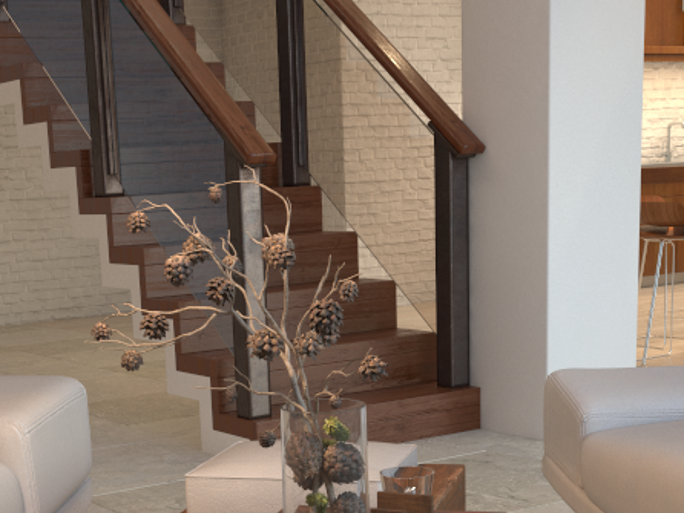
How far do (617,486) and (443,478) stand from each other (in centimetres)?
34

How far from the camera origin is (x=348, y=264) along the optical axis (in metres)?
5.64

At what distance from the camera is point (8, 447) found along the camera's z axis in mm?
2876

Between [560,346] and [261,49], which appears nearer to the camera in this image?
[560,346]

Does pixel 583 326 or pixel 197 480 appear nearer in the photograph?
pixel 197 480

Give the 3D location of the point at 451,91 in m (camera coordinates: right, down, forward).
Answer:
(0.77, -1.15, 10.09)

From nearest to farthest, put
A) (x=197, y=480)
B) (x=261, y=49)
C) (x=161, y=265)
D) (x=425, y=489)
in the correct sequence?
(x=425, y=489) → (x=197, y=480) → (x=161, y=265) → (x=261, y=49)

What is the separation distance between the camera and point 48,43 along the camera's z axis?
18.8 ft

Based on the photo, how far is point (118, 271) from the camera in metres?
5.26

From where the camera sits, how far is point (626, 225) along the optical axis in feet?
16.4

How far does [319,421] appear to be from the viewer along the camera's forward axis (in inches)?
69.4

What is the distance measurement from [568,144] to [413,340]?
94 cm

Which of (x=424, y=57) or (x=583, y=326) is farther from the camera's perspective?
(x=424, y=57)

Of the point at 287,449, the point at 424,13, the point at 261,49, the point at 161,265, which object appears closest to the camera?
the point at 287,449

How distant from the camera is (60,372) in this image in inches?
279

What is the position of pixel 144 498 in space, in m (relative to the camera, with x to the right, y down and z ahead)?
(-0.62, 0.75, 4.12)

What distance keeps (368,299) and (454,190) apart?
610mm

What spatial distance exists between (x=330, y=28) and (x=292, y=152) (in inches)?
21.0

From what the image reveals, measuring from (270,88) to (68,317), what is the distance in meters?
4.51

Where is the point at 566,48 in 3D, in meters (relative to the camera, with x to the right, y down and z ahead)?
(0.75, -0.68, 4.78)

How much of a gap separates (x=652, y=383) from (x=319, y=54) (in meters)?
3.04

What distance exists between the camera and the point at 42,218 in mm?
9888

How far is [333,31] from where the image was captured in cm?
562
